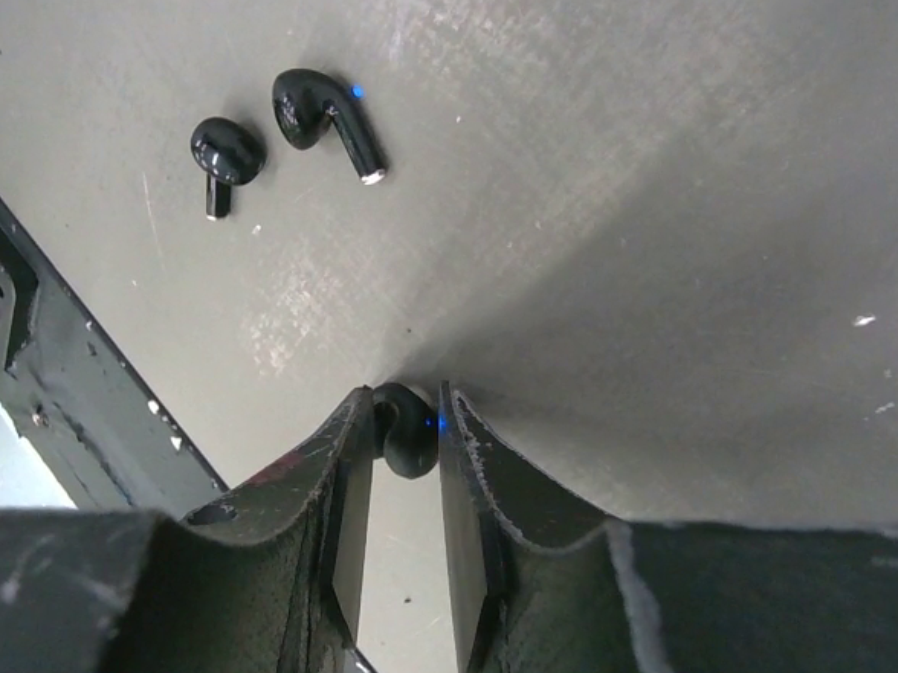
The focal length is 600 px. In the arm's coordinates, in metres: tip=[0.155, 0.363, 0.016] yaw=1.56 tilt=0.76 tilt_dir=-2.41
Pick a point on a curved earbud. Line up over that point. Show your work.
Curved earbud: pixel (310, 99)
Spot straight below the gripper: (408, 401)
Offset right in the picture ≈ -0.023 m
Offset up in the picture ≈ 0.071 m
Picture right, in the arm's axes = (cos(yaw), sin(yaw)) = (cos(1.56), sin(1.56)) = (0.011, 1.000)
Picture up, in the arm's axes = (-sin(yaw), cos(yaw)) = (-1.000, 0.011)
Move = offset right × picture right + offset up × picture up = -0.023 × (0.011, 1.000) + 0.071 × (-1.000, 0.011) = (-0.071, -0.022) m
Target = tip + move = (0.155, 0.363) + (-0.071, -0.022) = (0.084, 0.341) m
Distance to move = √((-0.071)² + (-0.022)²) = 0.074 m
Lined up already (within 0.02 m)? 0.074 ≥ 0.02, so no
